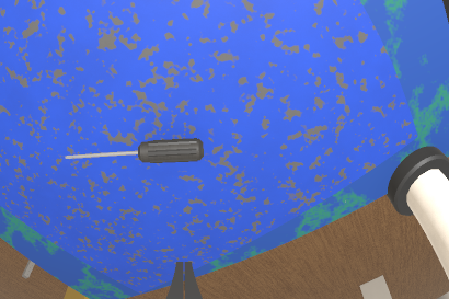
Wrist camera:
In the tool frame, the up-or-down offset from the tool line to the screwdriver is one inch up.
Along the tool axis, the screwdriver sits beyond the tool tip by four inches.
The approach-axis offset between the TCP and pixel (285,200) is five inches.
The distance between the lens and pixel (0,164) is eleven inches.
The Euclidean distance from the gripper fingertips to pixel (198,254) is eight inches.
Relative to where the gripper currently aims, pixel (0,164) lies nine inches to the left and zero inches up.
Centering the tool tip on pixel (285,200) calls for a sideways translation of four inches to the right.
